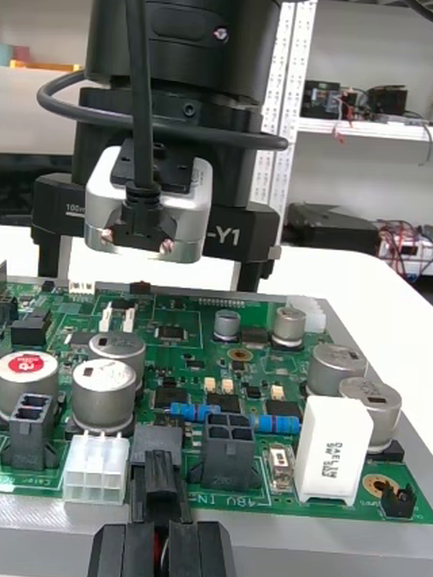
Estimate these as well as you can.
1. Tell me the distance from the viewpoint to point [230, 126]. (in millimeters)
239 millimeters.
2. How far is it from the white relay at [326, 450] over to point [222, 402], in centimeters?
My estimate is 4.7 centimeters.
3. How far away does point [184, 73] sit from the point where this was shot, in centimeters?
22.7 centimeters or so.
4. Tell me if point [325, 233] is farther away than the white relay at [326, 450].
Yes.
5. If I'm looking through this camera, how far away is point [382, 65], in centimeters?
Maybe 282.4 centimeters.
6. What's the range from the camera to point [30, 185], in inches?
Approximately 69.2 inches.
